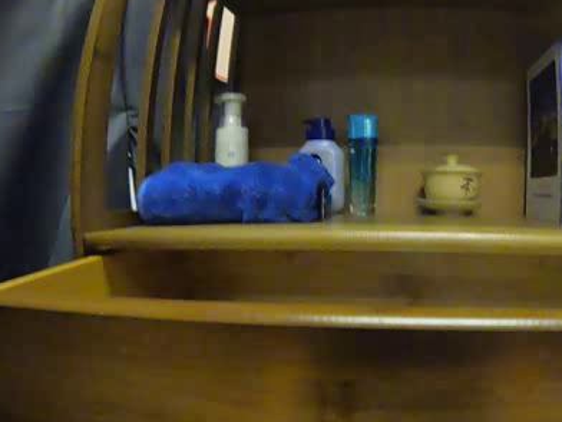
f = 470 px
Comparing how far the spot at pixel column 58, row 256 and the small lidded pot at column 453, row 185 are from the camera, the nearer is the small lidded pot at column 453, row 185.
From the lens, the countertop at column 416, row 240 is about 30.1 cm away.
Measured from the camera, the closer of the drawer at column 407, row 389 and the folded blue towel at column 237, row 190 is the drawer.
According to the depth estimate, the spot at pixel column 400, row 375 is 13.2 cm from the camera.
